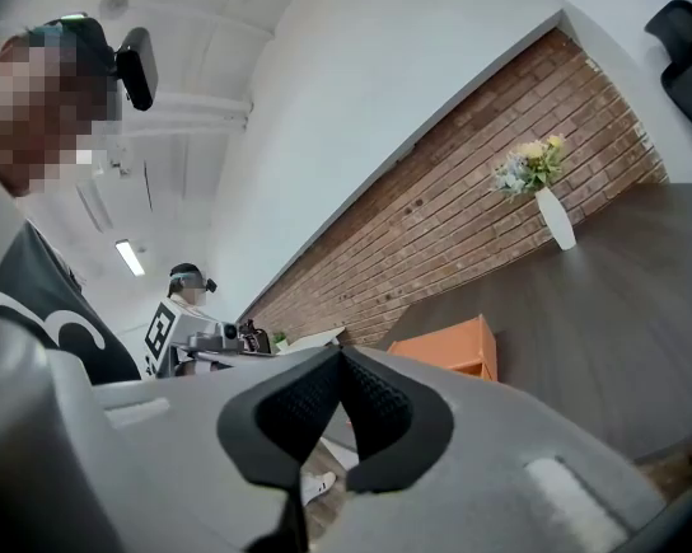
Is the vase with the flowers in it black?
No, the vase holding the flowers is white.

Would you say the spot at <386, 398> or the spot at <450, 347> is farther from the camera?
The spot at <450, 347>

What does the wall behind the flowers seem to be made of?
Reddish-brown brick.

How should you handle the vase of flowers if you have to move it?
Grip it gently and keep it upright.

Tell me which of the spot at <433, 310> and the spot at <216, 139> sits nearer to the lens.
The spot at <433, 310>

